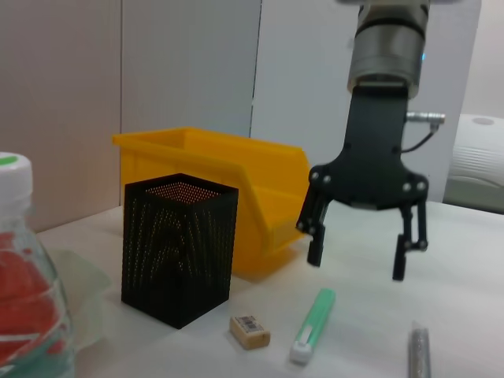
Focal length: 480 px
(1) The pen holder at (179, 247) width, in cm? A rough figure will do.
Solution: 10 cm.
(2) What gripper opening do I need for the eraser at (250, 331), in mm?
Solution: 23 mm.
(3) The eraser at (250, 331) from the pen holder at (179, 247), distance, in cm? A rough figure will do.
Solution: 9 cm.
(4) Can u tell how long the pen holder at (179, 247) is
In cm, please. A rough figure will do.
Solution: 14 cm.
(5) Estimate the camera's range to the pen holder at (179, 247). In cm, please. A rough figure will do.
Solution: 38 cm.
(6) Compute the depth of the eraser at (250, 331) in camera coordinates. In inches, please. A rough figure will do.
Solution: 15 in.
